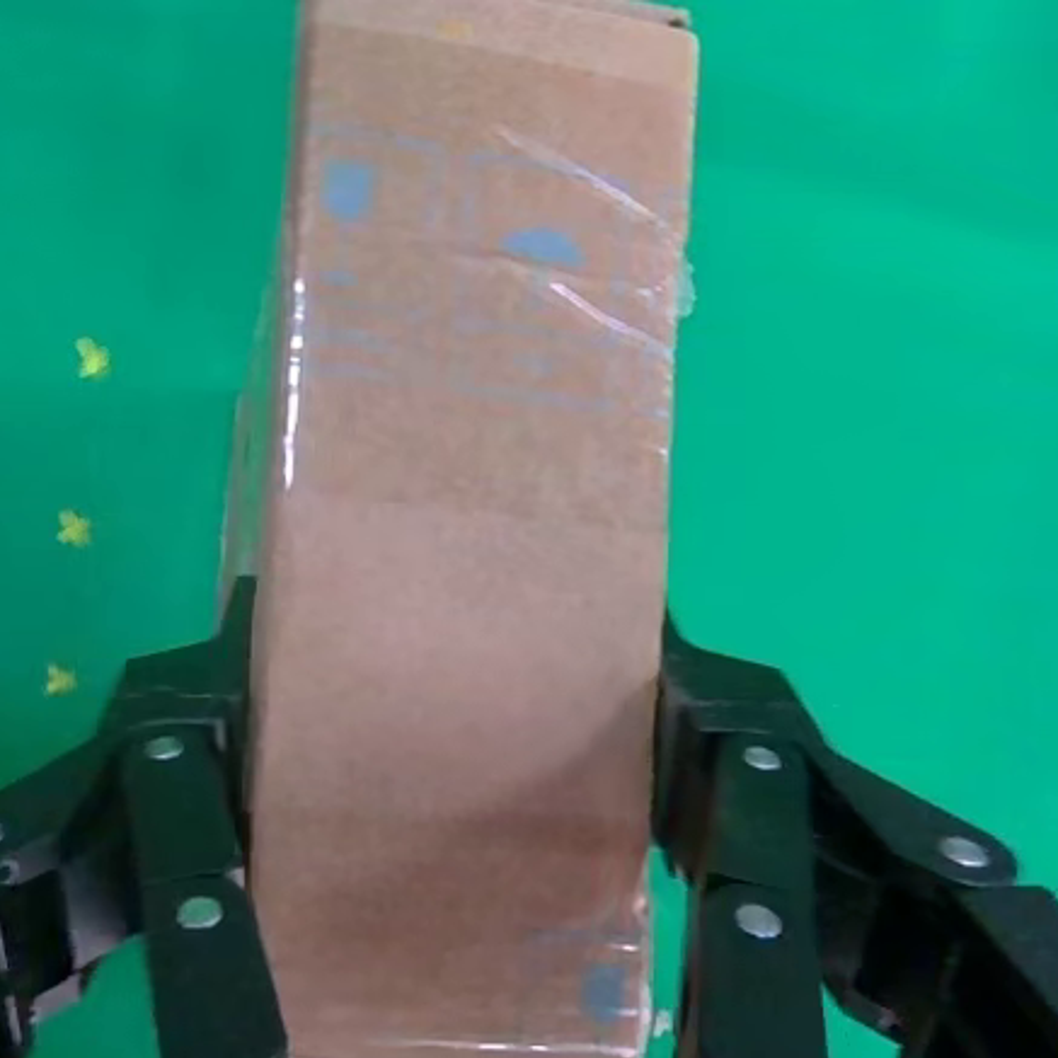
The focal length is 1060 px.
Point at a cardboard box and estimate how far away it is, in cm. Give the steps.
Location: (466, 485)
Endpoints: (263, 534), (665, 554)
Span in the image = sqrt((665 - 263)**2 + (554 - 534)**2) = 402 px
True span ~ 5.0 cm
Distance = focal length * true span / span in the image = 1060 * 5.0 / 402 = 13.2 cm
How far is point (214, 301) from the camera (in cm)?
37.5
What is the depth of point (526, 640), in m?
0.130
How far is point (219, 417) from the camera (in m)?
0.372
